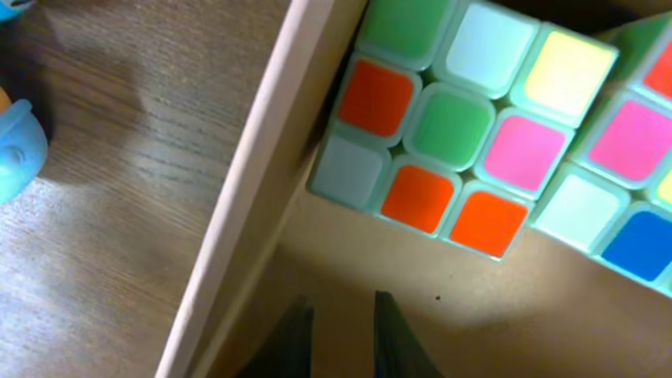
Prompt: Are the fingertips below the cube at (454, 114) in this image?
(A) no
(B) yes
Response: (B) yes

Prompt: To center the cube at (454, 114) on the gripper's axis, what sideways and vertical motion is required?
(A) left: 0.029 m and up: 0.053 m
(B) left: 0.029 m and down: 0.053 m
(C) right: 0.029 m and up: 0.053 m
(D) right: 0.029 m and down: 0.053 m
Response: (C) right: 0.029 m and up: 0.053 m

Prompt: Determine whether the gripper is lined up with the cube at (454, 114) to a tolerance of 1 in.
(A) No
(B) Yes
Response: (A) No

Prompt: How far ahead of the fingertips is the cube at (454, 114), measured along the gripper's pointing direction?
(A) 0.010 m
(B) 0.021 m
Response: (A) 0.010 m

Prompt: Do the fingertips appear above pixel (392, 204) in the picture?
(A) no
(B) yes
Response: (A) no

